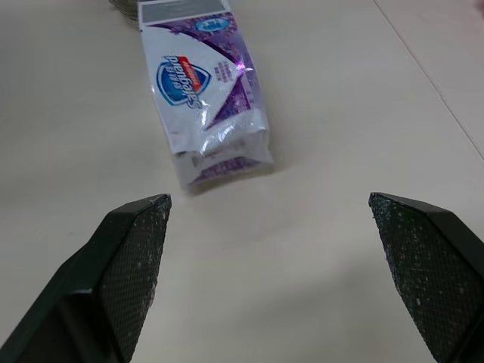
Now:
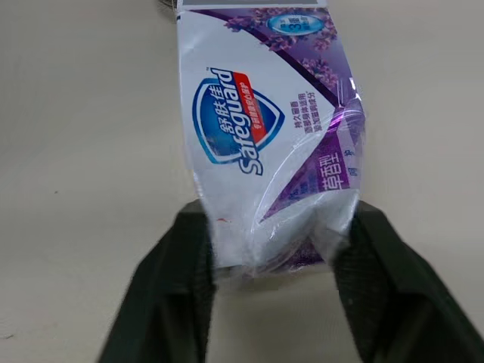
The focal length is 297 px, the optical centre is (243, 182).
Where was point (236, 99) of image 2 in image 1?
[181, 70]
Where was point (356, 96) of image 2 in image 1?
[250, 60]
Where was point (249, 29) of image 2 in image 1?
[184, 31]
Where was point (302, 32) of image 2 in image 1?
[216, 28]
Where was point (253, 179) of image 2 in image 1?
[196, 110]
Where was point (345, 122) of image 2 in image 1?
[245, 75]
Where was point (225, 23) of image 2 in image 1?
[169, 30]
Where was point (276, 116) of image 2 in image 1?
[206, 76]
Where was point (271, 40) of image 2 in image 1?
[198, 35]
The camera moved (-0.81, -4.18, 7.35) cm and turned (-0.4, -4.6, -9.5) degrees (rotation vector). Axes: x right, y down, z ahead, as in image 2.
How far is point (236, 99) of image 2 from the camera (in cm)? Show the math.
Match in image 1: (181, 70)
Lens distortion: small
With the camera's turn undone = (181, 70) rotated by (0.4, 4.6, 9.5) degrees = (225, 62)
Disparity in y = 62 - 99 = -37 px
Pixels from centre = 62 - 182 = -120 px
Depth = (focal length × move down - pixels from centre × move ahead) / disparity = (297 × (-4.18) - (-120) × 7.35) / (-37) = (-1241.46 - (-882)) / (-37) = -359.46 / (-37) = 9.7 cm
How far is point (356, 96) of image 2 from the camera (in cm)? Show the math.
Match in image 1: (250, 60)
Lens distortion: small
With the camera's turn undone = (250, 60) rotated by (0.4, 4.6, 9.5) degrees = (294, 61)
Disparity in x = 294 - 356 = -62 px
Pixels from centre = 294 - 243 = 51 px
Depth = (focal length × move right - pixels from centre × move ahead) / disparity = (297 × (-0.81) - 51 × 7.35) / (-62) = (-240.57 - 374.85) / (-62) = -615.42 / (-62) = 9.9 cm
